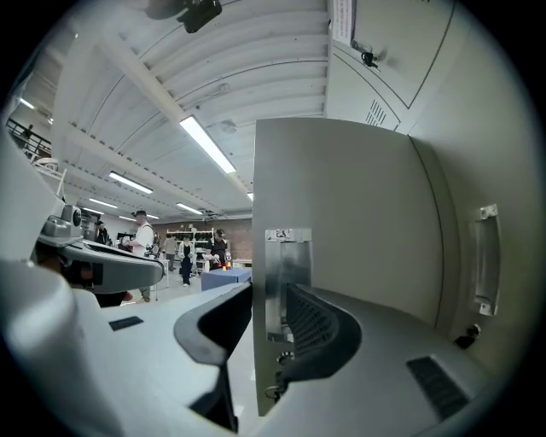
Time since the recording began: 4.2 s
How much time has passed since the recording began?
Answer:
4.2 s
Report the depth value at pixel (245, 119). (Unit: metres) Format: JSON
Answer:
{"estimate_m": 1.46}
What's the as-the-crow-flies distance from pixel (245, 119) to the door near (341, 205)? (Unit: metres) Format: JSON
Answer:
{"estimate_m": 1.97}
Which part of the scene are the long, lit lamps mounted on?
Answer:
The ceiling
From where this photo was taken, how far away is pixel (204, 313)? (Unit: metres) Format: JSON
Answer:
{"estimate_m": 0.05}
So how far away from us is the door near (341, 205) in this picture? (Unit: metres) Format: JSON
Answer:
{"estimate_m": 0.11}
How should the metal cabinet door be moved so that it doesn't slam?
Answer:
Hold it and swing it slowly
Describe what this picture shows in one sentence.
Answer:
A fisheye view from a robot gripper with dark-padded jaws at the edge of a grey metal cabinet door, with people in a large, brightly lit workspace behind.
